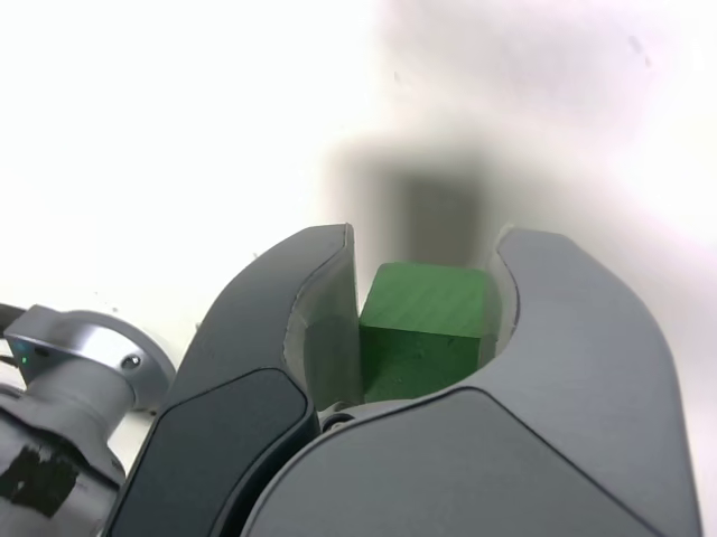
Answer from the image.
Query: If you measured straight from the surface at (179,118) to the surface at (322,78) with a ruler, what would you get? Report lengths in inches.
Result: about 3.0 in
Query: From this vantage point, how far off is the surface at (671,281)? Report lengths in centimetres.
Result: about 22.5 cm
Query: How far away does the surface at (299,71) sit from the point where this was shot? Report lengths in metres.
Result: about 0.194 m
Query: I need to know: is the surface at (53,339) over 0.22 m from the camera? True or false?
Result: true
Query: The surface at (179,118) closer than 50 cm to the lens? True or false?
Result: true
